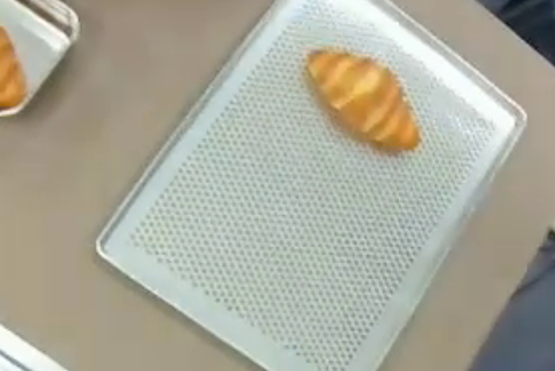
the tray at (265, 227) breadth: 30.8 cm.
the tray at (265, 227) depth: 73.2 cm.
